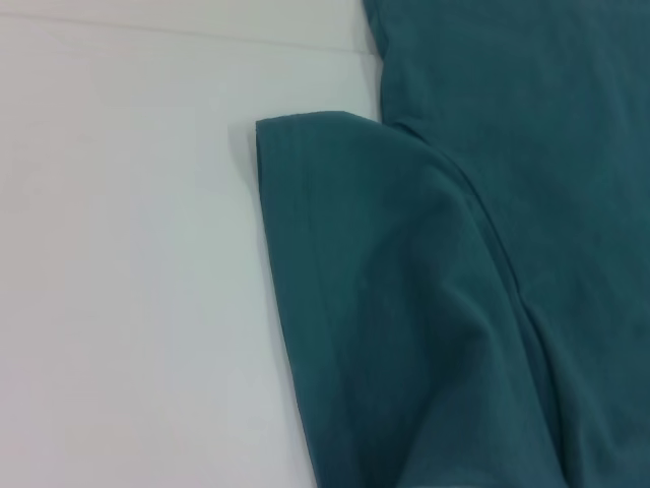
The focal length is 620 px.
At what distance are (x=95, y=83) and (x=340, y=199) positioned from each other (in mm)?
124

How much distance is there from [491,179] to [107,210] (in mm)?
181

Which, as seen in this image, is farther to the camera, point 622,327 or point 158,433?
point 622,327

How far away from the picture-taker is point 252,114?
0.300m

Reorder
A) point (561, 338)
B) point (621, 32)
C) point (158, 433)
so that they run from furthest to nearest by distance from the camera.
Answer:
point (621, 32) > point (561, 338) > point (158, 433)

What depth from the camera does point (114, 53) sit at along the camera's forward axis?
0.299m

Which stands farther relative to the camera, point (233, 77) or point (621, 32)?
point (621, 32)

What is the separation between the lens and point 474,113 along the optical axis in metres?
0.333

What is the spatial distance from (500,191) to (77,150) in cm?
19.6

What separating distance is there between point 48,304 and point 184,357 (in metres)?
0.053

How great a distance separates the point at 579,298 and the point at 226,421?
167 millimetres

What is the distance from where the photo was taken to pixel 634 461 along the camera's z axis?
0.805ft

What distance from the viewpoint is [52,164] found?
0.260 metres

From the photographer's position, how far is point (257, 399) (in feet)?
0.756

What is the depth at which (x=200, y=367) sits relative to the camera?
0.231m

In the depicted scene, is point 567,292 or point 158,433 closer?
point 158,433

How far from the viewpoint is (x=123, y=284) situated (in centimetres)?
24.1

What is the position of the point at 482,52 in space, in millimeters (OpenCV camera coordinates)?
(96, -113, 363)

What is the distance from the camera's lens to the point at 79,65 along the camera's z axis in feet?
0.951

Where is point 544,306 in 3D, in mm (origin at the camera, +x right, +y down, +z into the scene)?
(100, 26, 276)

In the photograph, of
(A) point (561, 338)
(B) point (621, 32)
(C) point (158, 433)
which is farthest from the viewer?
(B) point (621, 32)

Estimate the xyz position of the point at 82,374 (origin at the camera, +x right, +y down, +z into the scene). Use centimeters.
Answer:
(-8.3, 4.5, 22.1)

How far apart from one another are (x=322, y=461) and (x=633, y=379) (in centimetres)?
14.0
